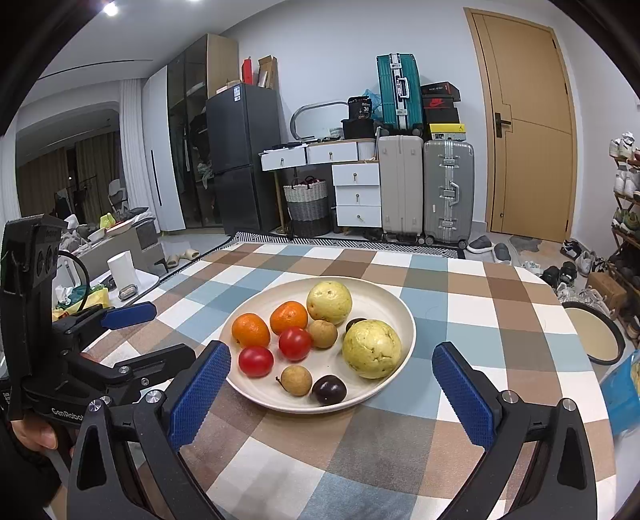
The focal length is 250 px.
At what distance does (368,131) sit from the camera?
5.290 ft

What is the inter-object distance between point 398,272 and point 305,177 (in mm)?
2049

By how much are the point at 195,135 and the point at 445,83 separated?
8.486ft

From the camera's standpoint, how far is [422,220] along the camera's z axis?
172.7cm

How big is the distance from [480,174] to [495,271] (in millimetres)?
2004

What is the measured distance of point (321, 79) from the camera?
69.83 inches

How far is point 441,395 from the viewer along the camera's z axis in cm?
18.2

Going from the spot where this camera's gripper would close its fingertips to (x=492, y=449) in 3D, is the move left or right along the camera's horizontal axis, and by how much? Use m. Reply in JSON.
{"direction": "right", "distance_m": 0.041}

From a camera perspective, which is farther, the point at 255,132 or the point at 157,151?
the point at 157,151

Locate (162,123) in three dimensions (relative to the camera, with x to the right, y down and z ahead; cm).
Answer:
(-225.5, -205.0, 220.3)

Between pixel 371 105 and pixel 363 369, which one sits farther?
pixel 371 105

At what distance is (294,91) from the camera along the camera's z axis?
6.286 feet

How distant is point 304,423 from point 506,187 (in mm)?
2525

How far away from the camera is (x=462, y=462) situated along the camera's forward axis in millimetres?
122

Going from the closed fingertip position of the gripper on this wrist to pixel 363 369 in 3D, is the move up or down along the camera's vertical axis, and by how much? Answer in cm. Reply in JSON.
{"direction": "down", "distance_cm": 4.0}

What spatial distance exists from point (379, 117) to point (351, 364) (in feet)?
6.24

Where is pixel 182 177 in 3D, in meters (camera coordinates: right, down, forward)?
(-1.890, -1.269, 2.510)

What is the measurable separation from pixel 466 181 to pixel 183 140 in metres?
3.04

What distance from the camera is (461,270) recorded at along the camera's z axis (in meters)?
0.38

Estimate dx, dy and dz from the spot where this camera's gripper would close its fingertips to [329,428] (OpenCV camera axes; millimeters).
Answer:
(-3, 84, 41)

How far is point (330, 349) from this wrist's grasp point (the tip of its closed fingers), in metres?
0.13

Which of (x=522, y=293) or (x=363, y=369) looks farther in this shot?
(x=522, y=293)

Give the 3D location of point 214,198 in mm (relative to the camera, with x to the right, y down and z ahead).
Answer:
(-1332, -897, 2469)

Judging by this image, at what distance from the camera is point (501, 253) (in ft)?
4.69

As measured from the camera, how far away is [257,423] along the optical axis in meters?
0.17

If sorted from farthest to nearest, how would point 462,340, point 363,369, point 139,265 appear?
point 139,265, point 462,340, point 363,369

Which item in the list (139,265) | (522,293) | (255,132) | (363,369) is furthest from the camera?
(255,132)
